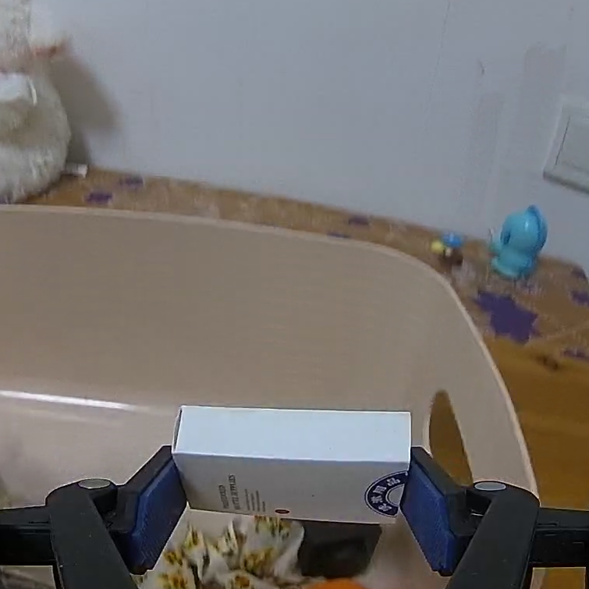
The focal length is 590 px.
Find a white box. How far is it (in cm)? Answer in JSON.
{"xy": [292, 461], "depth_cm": 12.5}
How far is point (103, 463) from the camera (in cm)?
28.8
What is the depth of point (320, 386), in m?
0.310
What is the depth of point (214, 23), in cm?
52.8
